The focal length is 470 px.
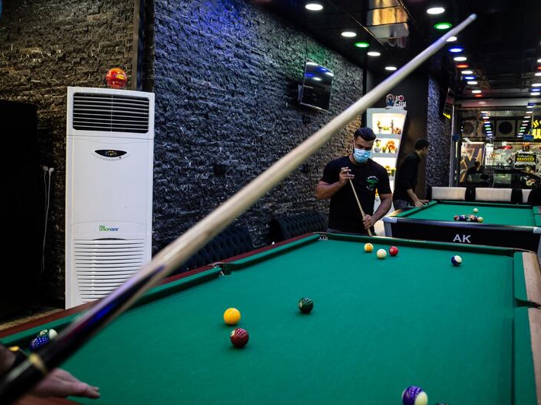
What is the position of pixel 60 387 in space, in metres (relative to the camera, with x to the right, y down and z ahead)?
(-0.39, 0.35, 0.88)

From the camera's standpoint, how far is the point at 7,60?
15.1ft

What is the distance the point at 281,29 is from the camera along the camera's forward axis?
5.71 m

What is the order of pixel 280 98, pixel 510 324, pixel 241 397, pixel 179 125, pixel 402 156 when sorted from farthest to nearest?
1. pixel 402 156
2. pixel 280 98
3. pixel 179 125
4. pixel 510 324
5. pixel 241 397

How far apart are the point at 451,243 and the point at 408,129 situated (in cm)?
672

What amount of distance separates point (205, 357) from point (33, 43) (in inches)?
165

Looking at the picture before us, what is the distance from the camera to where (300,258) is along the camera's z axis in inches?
103

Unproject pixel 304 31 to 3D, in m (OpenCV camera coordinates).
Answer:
(0.46, -2.28, 6.24)

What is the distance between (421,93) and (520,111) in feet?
22.3

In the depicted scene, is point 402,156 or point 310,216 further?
point 402,156

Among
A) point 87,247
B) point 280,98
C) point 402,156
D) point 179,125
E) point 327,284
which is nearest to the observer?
point 327,284

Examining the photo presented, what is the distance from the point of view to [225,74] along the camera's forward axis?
15.5 ft

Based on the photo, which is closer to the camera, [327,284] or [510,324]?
[510,324]

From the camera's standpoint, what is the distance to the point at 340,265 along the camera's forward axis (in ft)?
8.07

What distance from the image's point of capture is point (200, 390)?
108 cm

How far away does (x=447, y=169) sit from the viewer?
13.1m

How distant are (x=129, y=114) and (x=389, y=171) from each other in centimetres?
615

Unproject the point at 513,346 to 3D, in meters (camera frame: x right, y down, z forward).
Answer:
(0.70, 0.41, 1.33)

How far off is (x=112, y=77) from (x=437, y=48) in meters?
2.68

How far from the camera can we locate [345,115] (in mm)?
901

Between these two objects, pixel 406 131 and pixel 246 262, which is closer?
pixel 246 262

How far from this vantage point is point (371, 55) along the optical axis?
24.8ft

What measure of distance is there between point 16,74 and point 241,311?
404 cm
